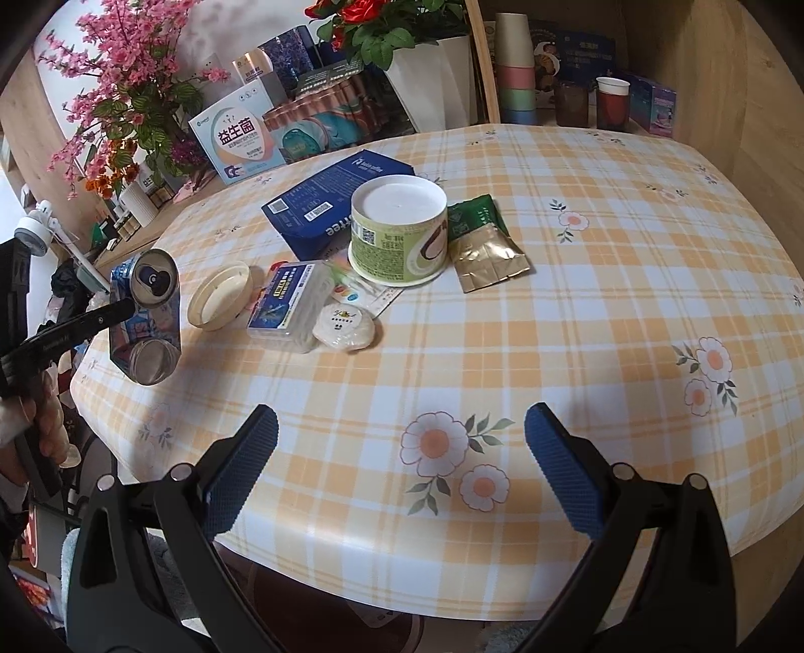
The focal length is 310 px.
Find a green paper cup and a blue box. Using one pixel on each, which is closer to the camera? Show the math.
Green paper cup: at (397, 245), depth ≈ 21.1 cm
Blue box: at (314, 212), depth ≈ 28.8 cm
Compare the depths: 21.1 < 28.8
Closer: green paper cup
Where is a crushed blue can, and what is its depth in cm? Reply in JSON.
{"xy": [146, 343], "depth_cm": 19.0}
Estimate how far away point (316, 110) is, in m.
0.459
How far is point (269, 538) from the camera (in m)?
0.150
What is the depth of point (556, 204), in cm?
26.8
